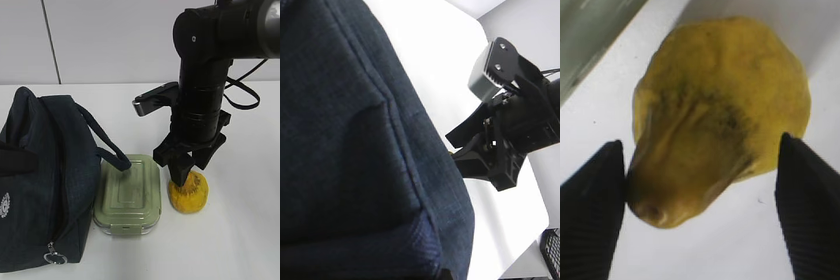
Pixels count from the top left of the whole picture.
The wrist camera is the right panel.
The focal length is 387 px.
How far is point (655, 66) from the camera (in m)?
0.144
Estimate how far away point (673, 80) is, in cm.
13.3
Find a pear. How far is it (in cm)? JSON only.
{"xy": [716, 117], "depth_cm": 12.3}
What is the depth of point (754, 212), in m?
0.223
